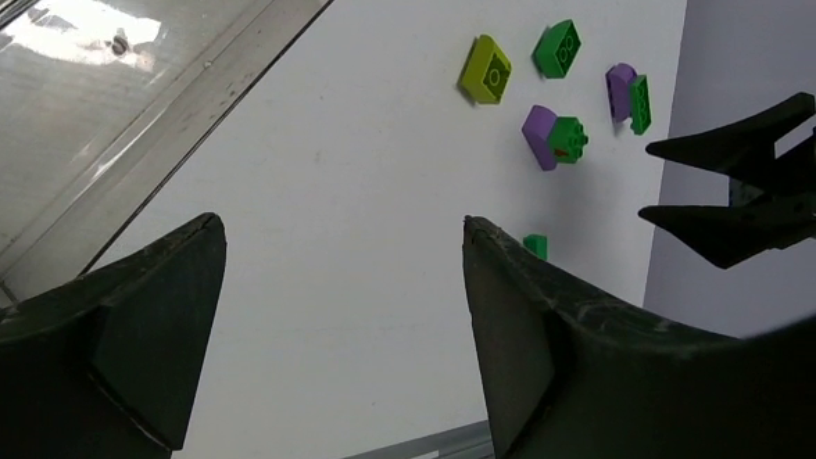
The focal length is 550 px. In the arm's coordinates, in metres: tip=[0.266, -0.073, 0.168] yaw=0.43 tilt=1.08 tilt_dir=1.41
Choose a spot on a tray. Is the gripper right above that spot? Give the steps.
Tray: at (138, 36)
Going straight down, the gripper lands at: (129, 188)
Offset right in the picture ≈ 0.011 m
Offset up in the picture ≈ 0.072 m
Picture right, in the arm's axes = (cos(yaw), sin(yaw)) = (cos(0.43), sin(0.43)) = (0.909, 0.417)
Picture up, in the arm's axes = (-sin(yaw), cos(yaw)) = (-0.417, 0.909)
Move = offset right · picture right + offset up · picture up = 0.011 · (0.909, 0.417) + 0.072 · (-0.417, 0.909) = (-0.020, 0.070) m
Target = tip + move = (0.266, -0.073) + (-0.020, 0.070) = (0.246, -0.003) m
Distance to move = √((-0.020)² + 0.070²) = 0.073 m
Lined up (within 0.02 m)? 0.073 ≥ 0.02, so no
